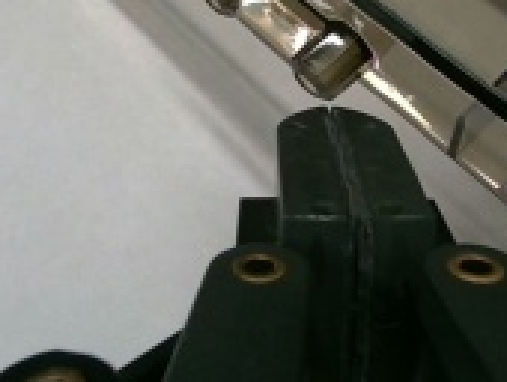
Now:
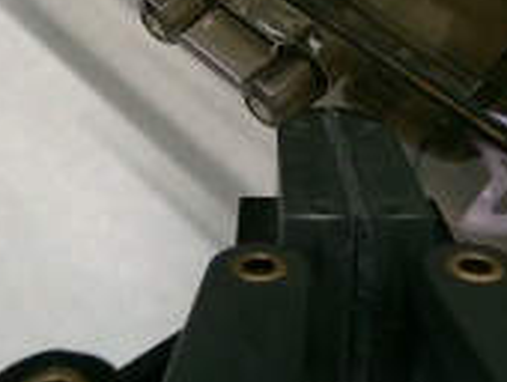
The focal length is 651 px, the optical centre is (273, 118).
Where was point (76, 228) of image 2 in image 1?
hidden
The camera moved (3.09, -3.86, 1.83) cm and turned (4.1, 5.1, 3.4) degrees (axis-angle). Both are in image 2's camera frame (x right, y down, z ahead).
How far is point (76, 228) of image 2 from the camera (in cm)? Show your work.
In image 1: hidden, so can't triangulate
Estimated depth ≈ 14.8 cm
